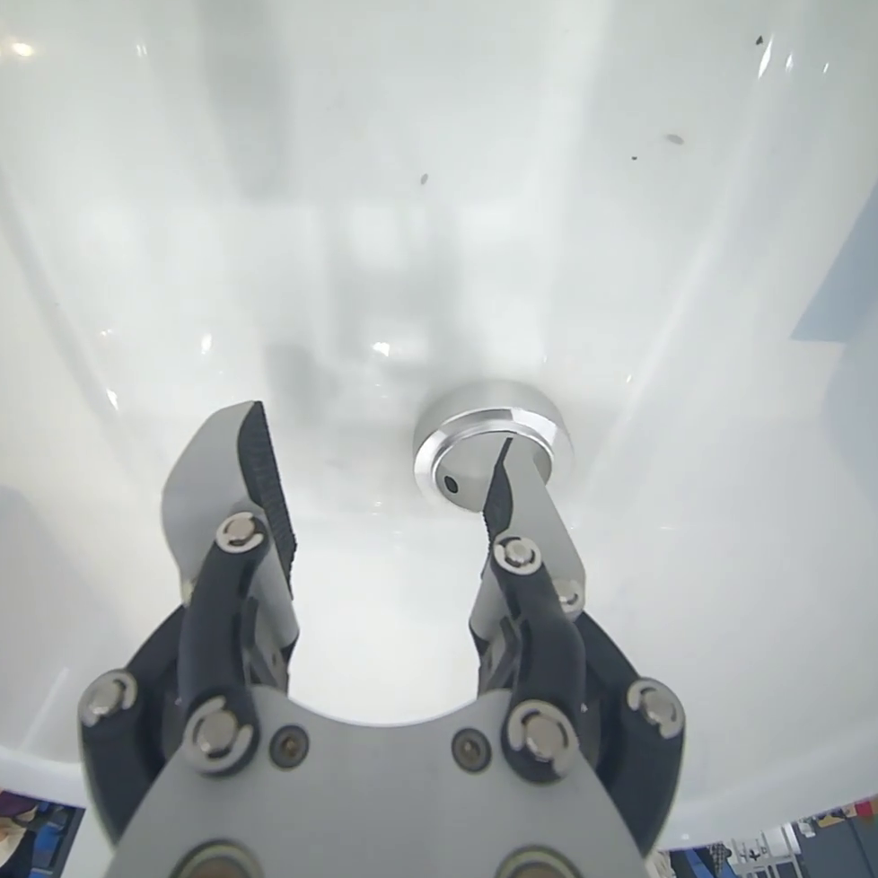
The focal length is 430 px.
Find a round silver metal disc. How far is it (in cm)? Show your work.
Location: (460, 434)
Endpoints: (414, 468), (561, 417)
Size in pixels = sqrt((561 - 414)^2 + (468 - 417)^2) = 156 px
Actual size ≈ 4.7 cm
Distance = focal length * actual size / size in pixels = 430 * 4.7 / 156 = 13.0 cm
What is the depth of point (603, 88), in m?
0.082
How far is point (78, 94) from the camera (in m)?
0.088
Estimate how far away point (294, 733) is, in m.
0.061
